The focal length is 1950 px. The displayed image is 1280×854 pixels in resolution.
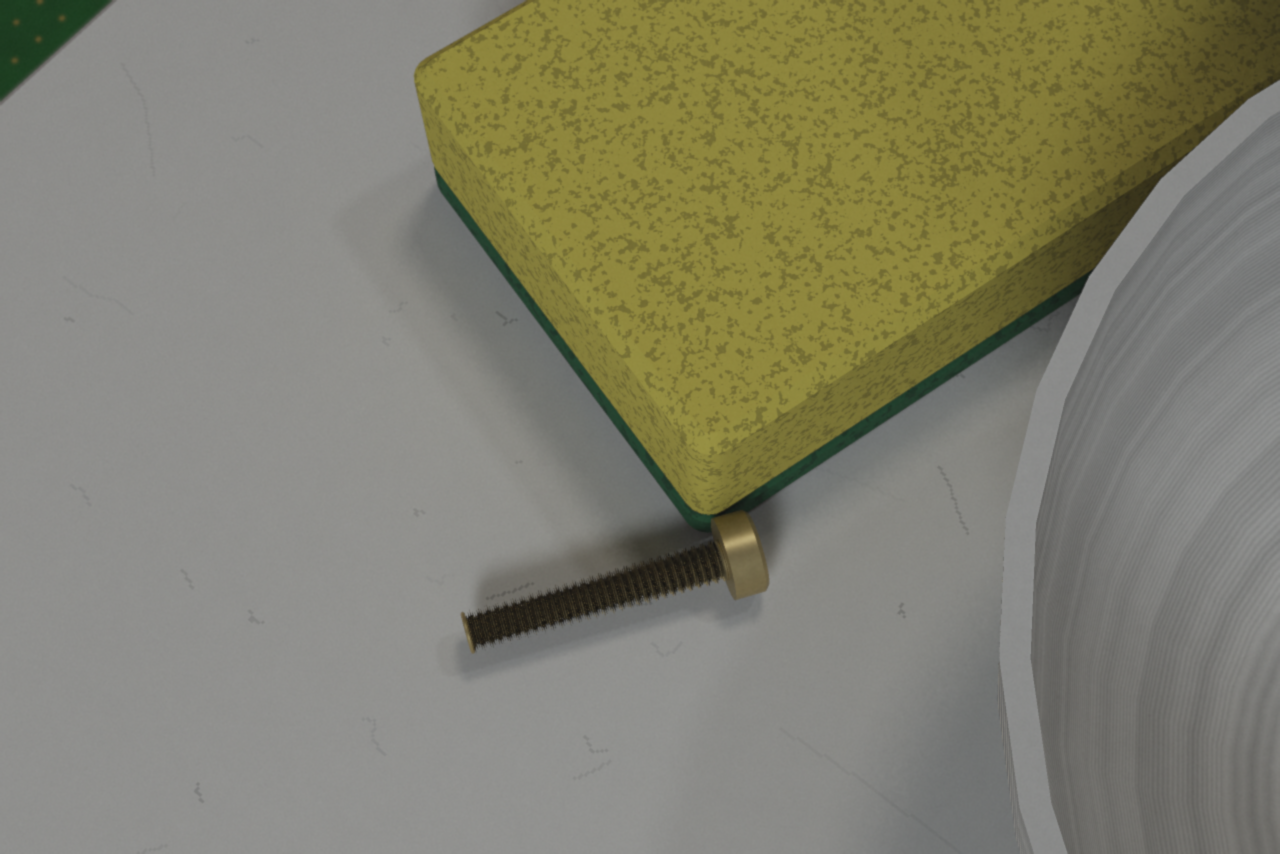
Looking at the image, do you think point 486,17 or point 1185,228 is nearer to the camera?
point 1185,228

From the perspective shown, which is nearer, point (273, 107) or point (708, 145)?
point (708, 145)

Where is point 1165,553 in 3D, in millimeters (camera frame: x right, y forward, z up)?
(65, 243, -16)

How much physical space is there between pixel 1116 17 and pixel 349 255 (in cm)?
11.4

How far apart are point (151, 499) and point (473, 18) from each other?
91mm

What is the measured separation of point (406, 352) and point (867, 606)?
75mm

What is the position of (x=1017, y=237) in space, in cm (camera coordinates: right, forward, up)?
(4.9, 25.2, 2.4)

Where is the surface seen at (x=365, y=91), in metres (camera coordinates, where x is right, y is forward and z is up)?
(-0.042, 0.299, 0.051)

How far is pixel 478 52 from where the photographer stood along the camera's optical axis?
26.5cm

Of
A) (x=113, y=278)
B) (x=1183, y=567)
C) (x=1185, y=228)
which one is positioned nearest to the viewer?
(x=1185, y=228)

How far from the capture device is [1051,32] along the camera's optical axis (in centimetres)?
26.4

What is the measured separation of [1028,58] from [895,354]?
46 mm

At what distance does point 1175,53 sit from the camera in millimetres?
263

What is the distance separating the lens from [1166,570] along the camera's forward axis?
0.798 ft

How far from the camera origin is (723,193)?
25.5 centimetres

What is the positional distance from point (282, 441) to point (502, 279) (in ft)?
0.130

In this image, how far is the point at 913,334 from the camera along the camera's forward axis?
25.1cm

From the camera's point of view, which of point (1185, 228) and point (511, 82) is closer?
point (1185, 228)

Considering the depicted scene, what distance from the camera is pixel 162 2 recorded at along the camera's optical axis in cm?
30.7

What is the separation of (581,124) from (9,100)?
0.321 feet

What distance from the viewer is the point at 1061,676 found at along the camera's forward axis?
22.0 centimetres

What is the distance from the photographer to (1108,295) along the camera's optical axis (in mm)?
204

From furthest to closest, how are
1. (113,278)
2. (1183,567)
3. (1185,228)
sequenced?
(113,278) → (1183,567) → (1185,228)
